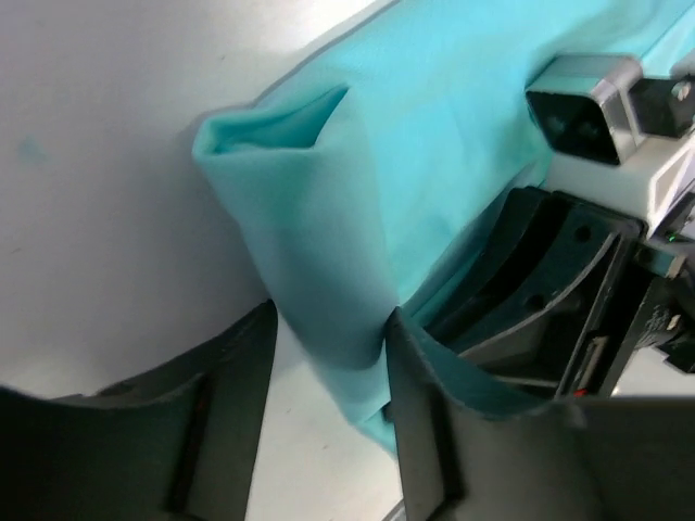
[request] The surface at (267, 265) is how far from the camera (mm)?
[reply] 121 mm
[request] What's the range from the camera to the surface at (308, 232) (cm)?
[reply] 11.3 cm
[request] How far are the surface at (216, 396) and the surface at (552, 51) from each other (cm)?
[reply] 18.1 cm
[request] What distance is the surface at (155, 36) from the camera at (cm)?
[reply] 9.1 cm
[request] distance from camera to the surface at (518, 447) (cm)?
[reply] 4.3 cm
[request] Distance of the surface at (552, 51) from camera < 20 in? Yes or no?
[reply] Yes
